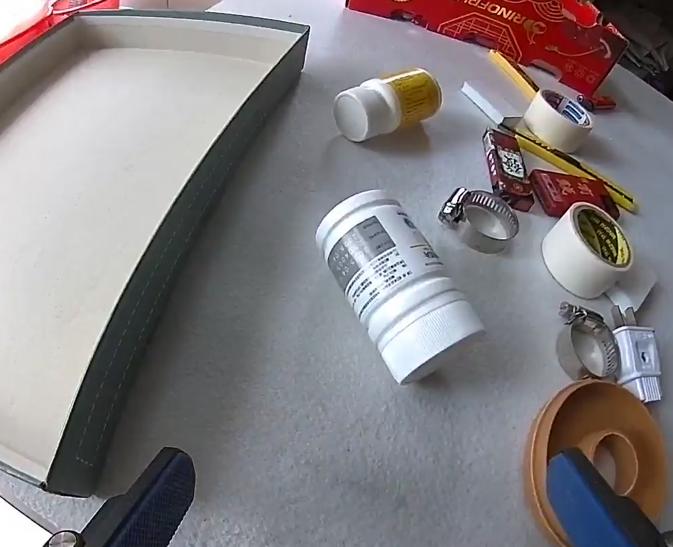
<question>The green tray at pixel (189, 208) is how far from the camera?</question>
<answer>Somewhere near 16.0 cm.</answer>
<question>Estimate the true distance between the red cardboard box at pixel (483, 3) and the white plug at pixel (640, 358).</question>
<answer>My estimate is 35.7 cm.</answer>
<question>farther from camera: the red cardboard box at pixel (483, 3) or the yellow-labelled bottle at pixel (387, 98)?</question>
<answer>I think the red cardboard box.</answer>
